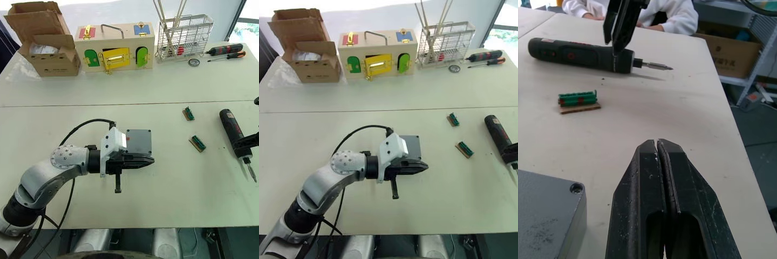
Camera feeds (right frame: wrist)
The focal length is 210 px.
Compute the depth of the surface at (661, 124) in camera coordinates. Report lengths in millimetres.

Approx. 277 mm.

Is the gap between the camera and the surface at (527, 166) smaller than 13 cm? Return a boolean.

False

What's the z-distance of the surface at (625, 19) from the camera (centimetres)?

Approx. 28.2 cm.

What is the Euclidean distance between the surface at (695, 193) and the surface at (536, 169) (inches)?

Approx. 7.1 in.

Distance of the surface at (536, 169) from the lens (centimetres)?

Approx. 19.7 cm.

